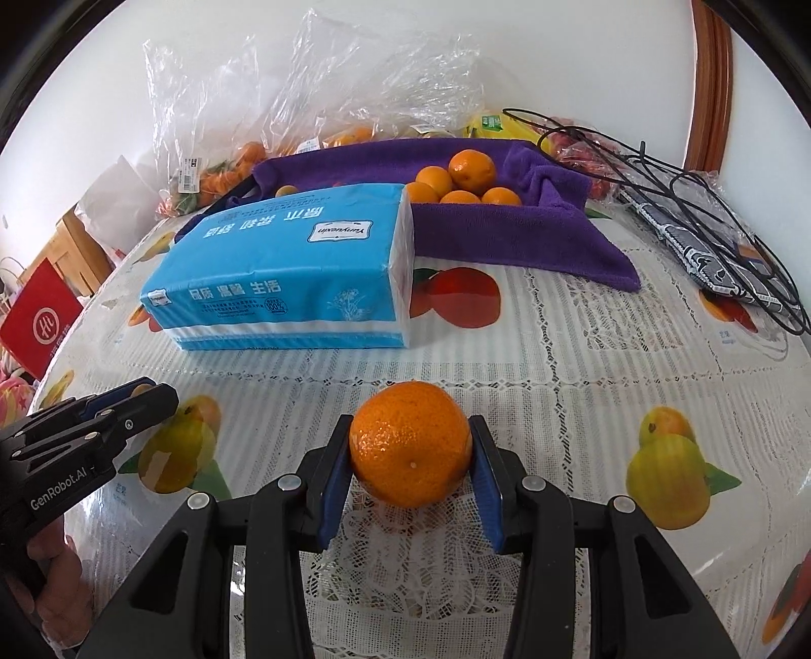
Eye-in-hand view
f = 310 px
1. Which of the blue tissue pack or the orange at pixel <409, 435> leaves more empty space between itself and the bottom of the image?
the blue tissue pack
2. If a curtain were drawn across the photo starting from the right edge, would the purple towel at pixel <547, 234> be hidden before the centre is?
yes
